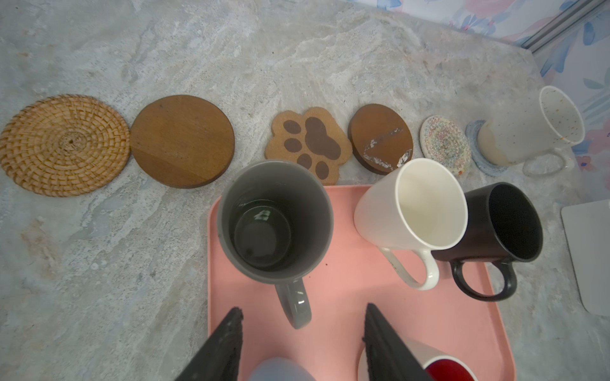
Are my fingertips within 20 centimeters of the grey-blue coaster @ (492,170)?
nope

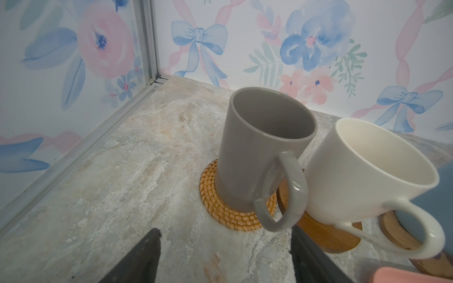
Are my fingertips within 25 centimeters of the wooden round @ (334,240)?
yep

